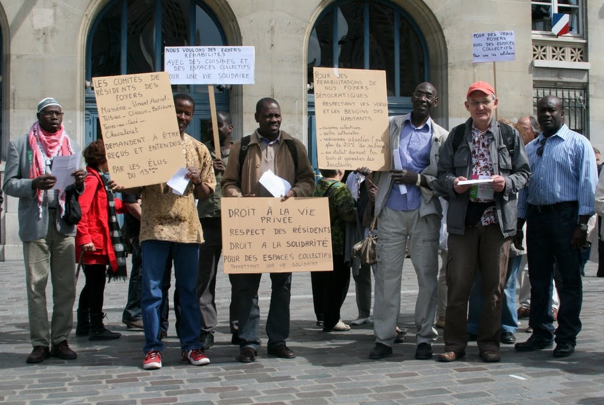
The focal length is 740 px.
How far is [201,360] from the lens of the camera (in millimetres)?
5777

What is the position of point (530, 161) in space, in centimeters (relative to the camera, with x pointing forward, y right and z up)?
(645, 198, 35)

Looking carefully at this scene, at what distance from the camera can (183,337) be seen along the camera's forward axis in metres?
5.92

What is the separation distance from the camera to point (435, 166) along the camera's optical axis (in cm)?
616

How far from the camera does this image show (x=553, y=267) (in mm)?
6531

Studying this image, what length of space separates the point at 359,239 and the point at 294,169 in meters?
1.50

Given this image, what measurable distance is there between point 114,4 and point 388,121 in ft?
31.2

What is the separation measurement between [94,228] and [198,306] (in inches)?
61.0

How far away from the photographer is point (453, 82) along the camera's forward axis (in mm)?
14945

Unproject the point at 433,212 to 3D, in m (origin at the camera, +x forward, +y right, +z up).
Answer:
(6.04, 1.07, -0.08)

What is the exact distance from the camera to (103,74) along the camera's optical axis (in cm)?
1427

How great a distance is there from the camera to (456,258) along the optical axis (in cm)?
605

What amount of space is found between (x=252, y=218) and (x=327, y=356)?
1.31 metres

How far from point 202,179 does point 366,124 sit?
1.46 meters

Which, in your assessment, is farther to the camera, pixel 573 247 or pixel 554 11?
pixel 554 11

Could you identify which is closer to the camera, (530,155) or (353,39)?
(530,155)

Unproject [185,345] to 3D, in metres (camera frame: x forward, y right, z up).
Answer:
(5.92, -0.93, -1.14)

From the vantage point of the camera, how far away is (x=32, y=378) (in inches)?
213

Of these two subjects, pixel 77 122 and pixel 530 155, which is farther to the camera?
pixel 77 122

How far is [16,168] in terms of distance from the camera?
6004 millimetres

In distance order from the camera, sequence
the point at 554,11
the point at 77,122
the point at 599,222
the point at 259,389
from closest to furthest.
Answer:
the point at 259,389 < the point at 599,222 < the point at 77,122 < the point at 554,11

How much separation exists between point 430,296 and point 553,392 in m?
1.42

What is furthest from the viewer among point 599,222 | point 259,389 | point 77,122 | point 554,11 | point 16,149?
point 554,11
